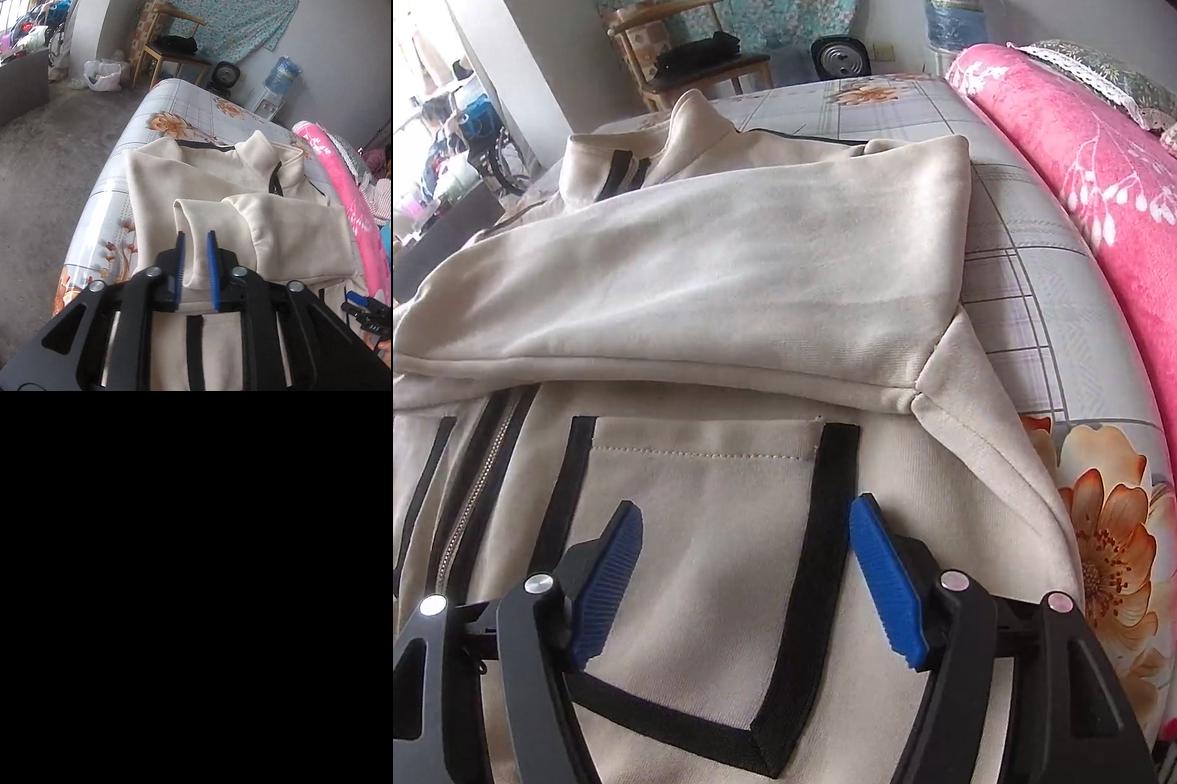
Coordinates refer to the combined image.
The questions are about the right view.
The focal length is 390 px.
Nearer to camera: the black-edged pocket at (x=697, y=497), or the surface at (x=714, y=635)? The surface at (x=714, y=635)
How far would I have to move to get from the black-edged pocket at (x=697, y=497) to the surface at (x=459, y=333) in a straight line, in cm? About 22.0 centimetres
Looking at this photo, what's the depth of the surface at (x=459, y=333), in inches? About 8.0 inches
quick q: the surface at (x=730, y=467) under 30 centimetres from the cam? Yes
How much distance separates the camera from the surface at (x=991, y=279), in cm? About 16.1 centimetres
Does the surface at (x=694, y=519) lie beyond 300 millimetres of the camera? No
